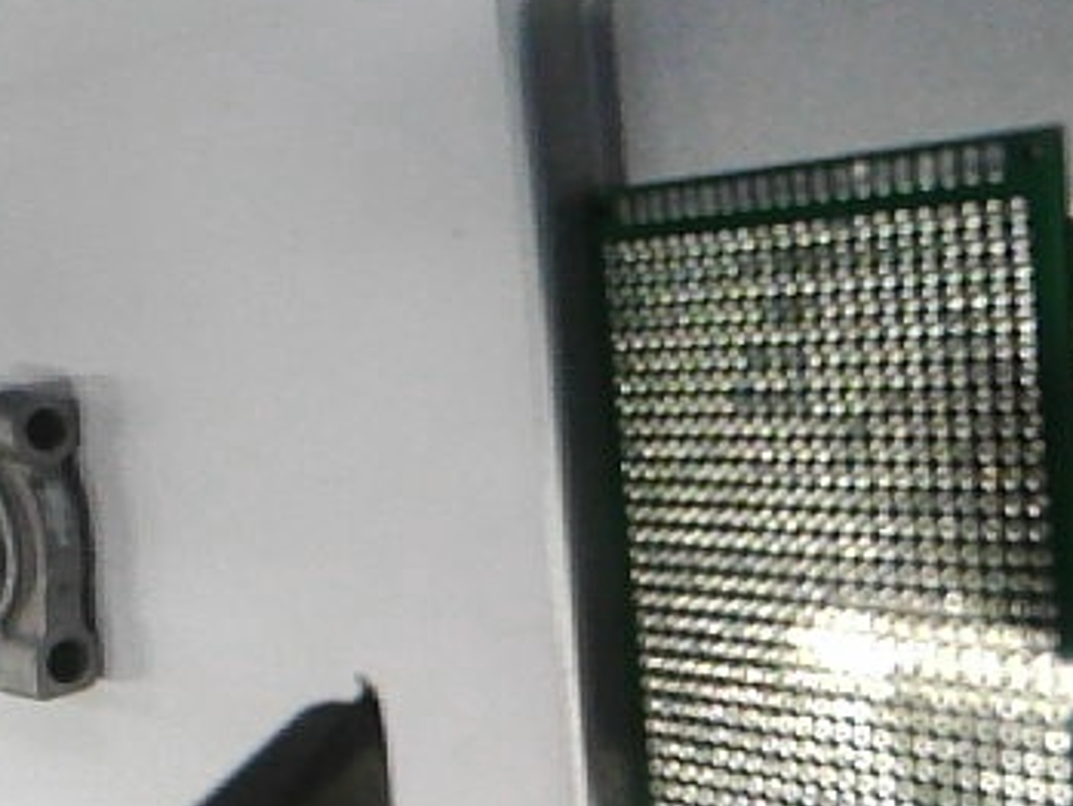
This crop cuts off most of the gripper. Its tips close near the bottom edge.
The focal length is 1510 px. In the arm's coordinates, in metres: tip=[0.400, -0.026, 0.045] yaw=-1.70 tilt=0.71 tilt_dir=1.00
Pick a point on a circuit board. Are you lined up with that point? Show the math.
Circuit board: at (853, 435)
Where the gripper would land if it went straight down: (1012, 690)
Offset right in the image ≈ -0.018 m
Offset up in the image ≈ 0.024 m
Image right, in the arm's axes = (cos(yaw), sin(yaw)) = (cos(-1.70), sin(-1.70)) = (-0.129, -0.992)
Image up, in the arm's axes = (-sin(yaw), cos(yaw)) = (0.992, -0.129)
Move = offset right · image right + offset up · image up = -0.018 · (-0.129, -0.992) + 0.024 · (0.992, -0.129) = (0.026, 0.015) m
Goal = tip + move = (0.400, -0.026) + (0.026, 0.015) = (0.426, -0.011) m
Length of the move = √(0.026² + 0.015²) = 0.030 m
Lined up (within 0.02 m)? 0.030 ≥ 0.02, so no
